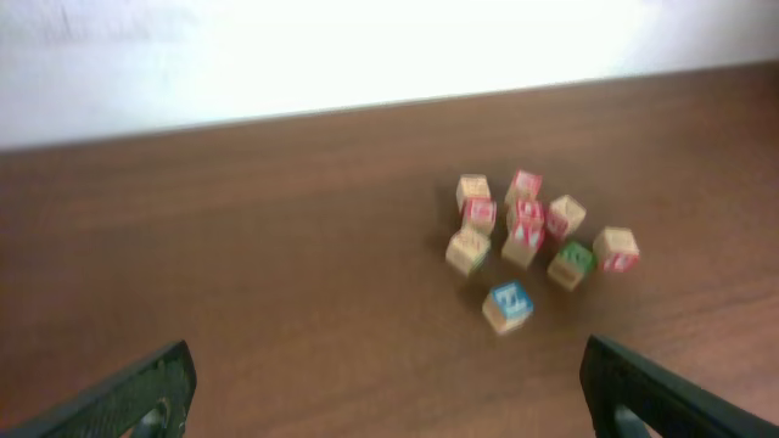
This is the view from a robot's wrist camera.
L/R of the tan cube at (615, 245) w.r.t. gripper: right
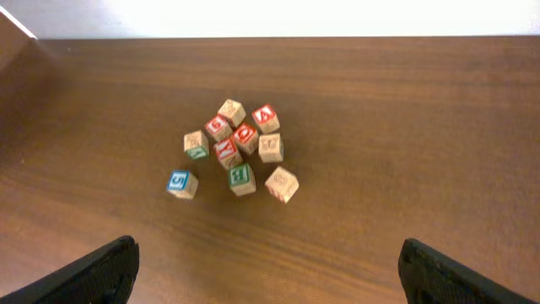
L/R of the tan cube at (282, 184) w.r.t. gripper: right
